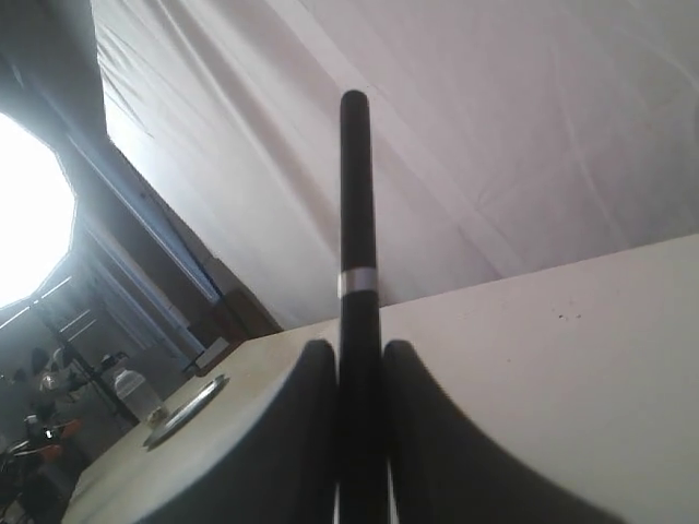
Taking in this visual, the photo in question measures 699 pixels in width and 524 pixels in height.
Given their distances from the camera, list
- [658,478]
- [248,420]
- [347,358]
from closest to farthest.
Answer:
1. [347,358]
2. [658,478]
3. [248,420]

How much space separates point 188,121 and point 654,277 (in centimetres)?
123.7

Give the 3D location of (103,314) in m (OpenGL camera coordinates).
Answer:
(-1.784, -0.559, -3.947)

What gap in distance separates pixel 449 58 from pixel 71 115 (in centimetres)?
289.2

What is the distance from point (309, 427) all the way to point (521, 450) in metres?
0.272

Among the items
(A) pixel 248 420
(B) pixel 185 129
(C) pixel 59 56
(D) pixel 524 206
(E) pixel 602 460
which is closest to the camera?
(E) pixel 602 460

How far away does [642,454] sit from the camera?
0.820ft

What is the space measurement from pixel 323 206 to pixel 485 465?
3.373 ft

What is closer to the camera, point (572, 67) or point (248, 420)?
point (572, 67)

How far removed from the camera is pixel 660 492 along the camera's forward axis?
8.90 inches

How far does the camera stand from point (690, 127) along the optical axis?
452 mm

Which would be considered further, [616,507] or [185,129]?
[185,129]

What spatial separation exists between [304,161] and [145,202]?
2196mm

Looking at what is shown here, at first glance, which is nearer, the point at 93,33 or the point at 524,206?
the point at 524,206

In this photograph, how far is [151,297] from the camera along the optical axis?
3442 mm

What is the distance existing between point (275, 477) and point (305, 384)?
0.089 ft

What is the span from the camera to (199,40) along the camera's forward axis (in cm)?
104.0

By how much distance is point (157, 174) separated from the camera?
2.033 m

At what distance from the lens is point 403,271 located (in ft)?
3.282

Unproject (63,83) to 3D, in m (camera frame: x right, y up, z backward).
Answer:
(-1.432, 0.779, -2.736)

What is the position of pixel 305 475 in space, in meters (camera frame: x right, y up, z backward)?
(-0.006, -0.031, -0.071)

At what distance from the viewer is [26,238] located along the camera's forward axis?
236.7 cm

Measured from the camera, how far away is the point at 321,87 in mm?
820
